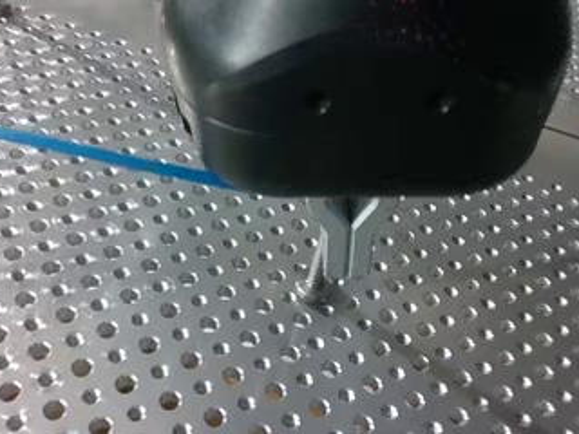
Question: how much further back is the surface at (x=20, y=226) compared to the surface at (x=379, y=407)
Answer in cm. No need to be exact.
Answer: It's 4 cm deeper.

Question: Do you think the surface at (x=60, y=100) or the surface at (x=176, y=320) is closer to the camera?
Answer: Pretty sure it's the surface at (x=176, y=320).

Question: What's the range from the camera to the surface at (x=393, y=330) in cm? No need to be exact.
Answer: 27 cm, roughly.

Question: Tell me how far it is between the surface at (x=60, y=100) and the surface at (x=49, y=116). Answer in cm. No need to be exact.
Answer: It's about 2 cm.

